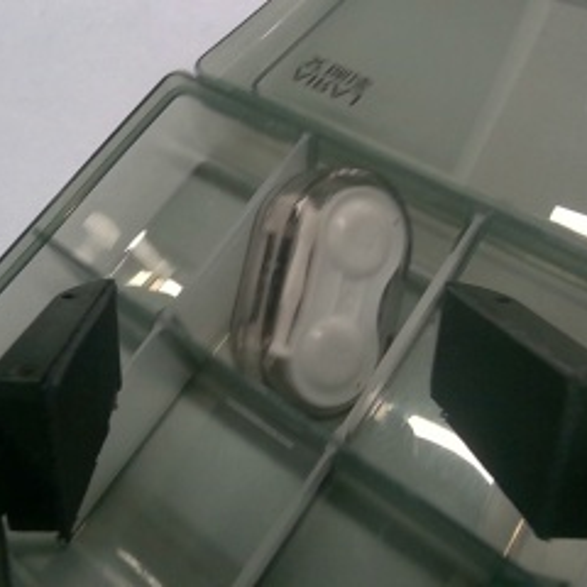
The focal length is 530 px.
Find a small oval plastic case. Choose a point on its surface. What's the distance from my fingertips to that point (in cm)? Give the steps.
Where the fingertips would meet: at (271, 323), depth ≈ 11.2 cm
Small oval plastic case: at (321, 292), depth ≈ 13.2 cm
Forward = object depth - fingertip depth = 13.2 - 11.2 = 2.0 cm
Right of the fingertips ≈ 1.4 cm
Down from the fingertips ≈ -0.7 cm
Total distance = sqrt(forward^2 + right^2 + down^2) = sqrt(2.0^2 + 1.4^2 + (-0.7)^2) = 2.5 cm
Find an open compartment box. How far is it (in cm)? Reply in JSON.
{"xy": [495, 111], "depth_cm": 18.1}
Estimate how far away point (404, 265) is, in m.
0.139
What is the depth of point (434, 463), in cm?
14.2
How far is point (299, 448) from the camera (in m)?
0.149
